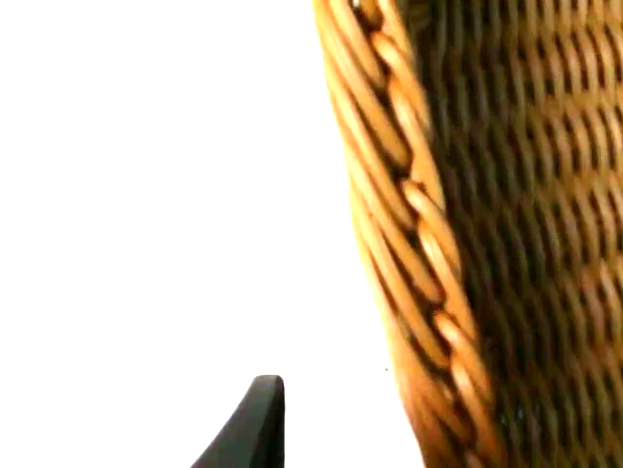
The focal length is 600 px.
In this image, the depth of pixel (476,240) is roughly 0.164 m.
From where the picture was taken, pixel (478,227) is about 0.164 m away.
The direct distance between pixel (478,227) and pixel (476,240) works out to 0.004 m.
